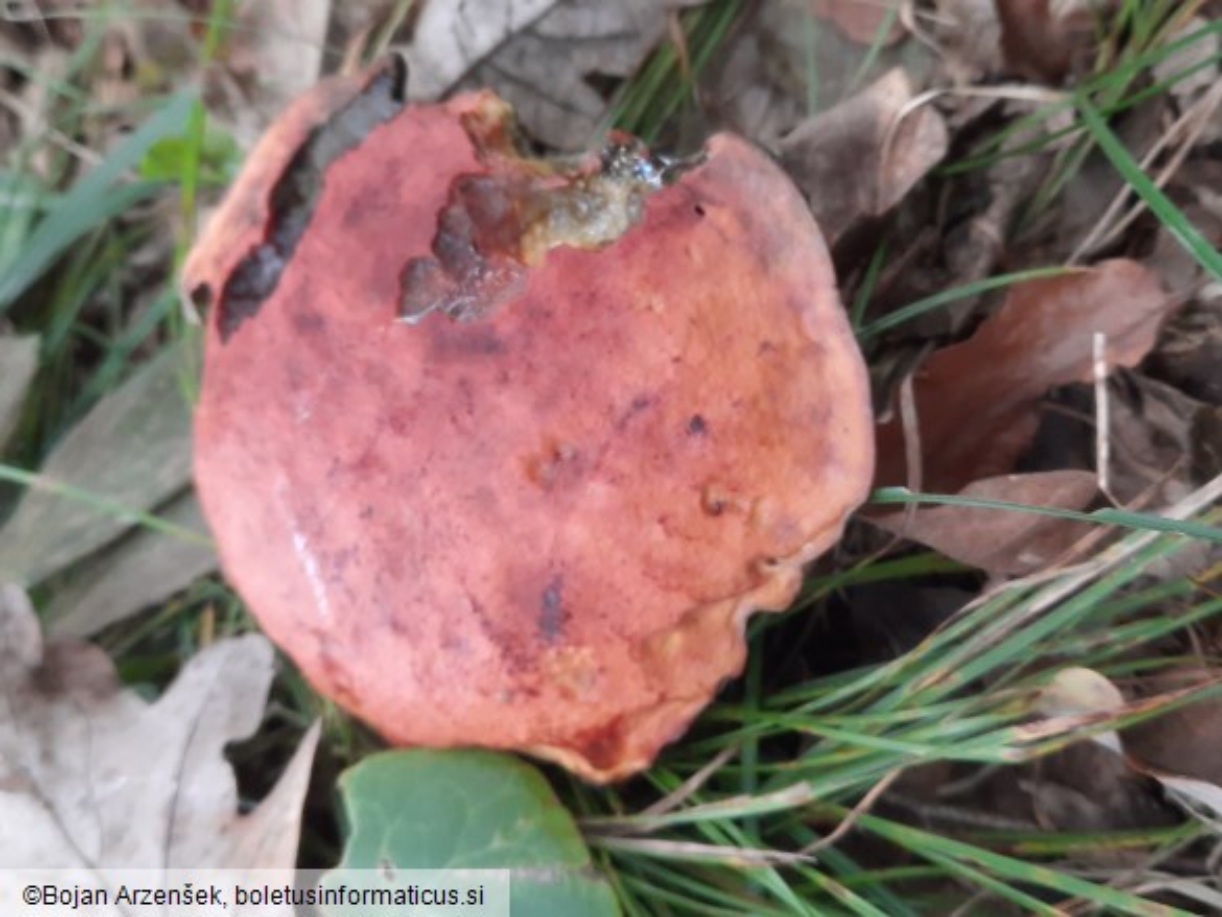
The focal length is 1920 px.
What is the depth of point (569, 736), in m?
0.25
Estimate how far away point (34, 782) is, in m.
0.28
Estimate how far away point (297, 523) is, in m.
0.25
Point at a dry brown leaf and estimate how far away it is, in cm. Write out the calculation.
Pixel: (1020, 370)
Opposite edges: (878, 483), (1147, 270)
Apparent size = √((1147 − 878)² + (483 − 270)²) = 343 px
Real size ≈ 5.0 cm
Distance from the camera = focal length × real size ÷ apparent size = 1920 × 5.0 ÷ 343 = 28.0 cm
